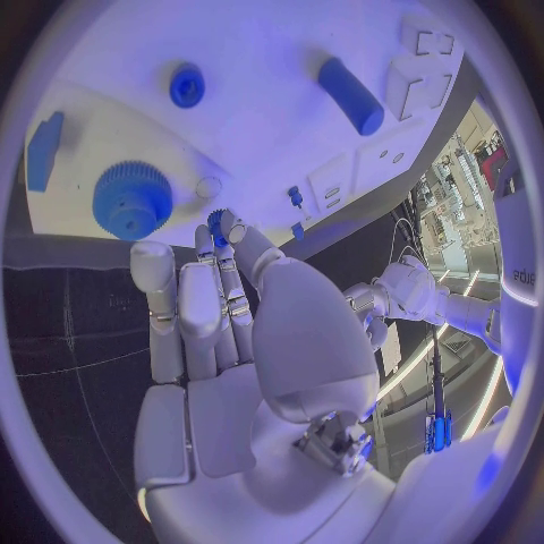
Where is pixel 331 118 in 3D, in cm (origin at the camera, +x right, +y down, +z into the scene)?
(5.2, -9.8, 9.2)

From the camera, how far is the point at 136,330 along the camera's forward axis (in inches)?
19.45

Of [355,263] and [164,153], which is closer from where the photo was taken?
[164,153]

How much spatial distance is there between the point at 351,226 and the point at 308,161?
441 mm

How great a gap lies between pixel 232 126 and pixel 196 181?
1.91 inches

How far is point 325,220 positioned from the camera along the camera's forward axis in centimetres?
33.3

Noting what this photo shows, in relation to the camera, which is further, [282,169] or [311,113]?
[282,169]

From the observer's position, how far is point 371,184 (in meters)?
0.228

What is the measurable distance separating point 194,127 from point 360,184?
10.08 inches

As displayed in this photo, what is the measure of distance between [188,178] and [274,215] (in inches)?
5.47

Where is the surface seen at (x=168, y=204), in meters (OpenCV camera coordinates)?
(-0.075, -0.041, 0.099)

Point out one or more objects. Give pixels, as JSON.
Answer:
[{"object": "blue gear", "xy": [132, 198]}, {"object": "blue cylinder", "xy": [349, 95]}]

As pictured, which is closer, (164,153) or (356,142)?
(164,153)

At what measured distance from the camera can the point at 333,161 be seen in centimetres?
14.6

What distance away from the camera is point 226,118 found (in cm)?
7.3

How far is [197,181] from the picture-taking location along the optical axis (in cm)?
11.0

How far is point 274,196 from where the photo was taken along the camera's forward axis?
176 millimetres

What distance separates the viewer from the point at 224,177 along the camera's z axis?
12.0 centimetres
